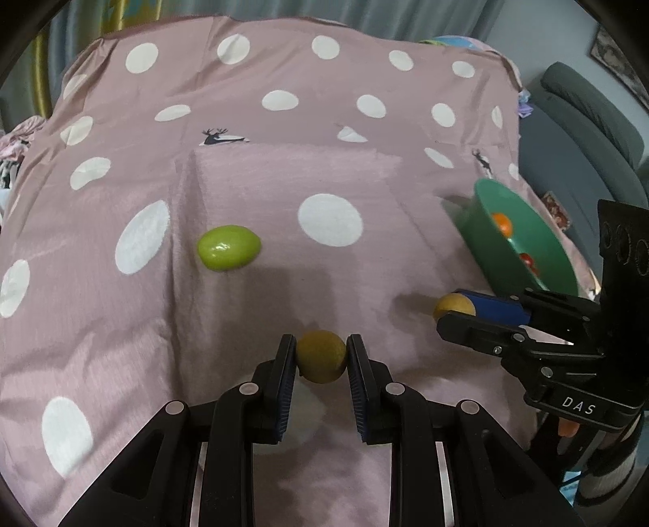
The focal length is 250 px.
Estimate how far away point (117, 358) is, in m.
0.12
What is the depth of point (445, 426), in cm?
6.1
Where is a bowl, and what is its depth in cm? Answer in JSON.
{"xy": [497, 255], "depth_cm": 19.9}
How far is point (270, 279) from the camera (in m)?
0.20
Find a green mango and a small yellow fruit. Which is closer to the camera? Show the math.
Green mango: pixel (226, 247), depth ~ 17.2 cm
Small yellow fruit: pixel (321, 352), depth ~ 10.4 cm
Compare the depths: 10.4 < 17.2
Closer to the camera: small yellow fruit
